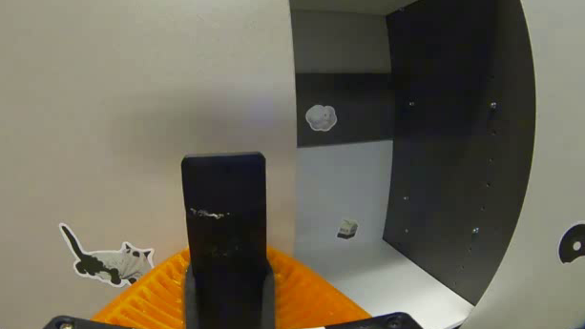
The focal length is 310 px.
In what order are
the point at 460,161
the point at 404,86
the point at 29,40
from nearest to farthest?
the point at 29,40
the point at 460,161
the point at 404,86

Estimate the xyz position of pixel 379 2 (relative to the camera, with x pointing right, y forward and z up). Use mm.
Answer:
(132, 352, 240)

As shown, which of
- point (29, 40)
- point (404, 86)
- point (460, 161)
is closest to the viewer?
point (29, 40)

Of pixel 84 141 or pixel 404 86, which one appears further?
pixel 404 86

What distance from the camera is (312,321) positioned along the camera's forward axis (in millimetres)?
90

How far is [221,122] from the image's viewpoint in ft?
0.427

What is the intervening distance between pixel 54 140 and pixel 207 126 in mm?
76

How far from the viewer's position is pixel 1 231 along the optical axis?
113 mm

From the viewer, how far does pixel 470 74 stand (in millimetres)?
291

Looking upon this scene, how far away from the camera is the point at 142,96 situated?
118 millimetres

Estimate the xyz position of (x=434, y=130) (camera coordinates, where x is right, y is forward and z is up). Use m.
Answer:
(0.195, 0.382, 0.044)

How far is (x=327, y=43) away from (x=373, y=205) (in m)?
0.317

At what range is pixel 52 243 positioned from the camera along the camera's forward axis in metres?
0.123

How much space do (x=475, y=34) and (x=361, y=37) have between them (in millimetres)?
206

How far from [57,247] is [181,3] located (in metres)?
0.159

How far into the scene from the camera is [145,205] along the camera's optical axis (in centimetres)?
13.0

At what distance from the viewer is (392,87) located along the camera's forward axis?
1.522ft

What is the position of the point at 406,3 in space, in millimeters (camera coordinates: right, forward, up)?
(173, 352, 241)

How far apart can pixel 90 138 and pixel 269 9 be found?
108 mm

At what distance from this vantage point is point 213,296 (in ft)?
0.379

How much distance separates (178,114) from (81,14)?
0.075 metres

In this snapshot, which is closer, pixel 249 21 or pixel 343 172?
pixel 249 21
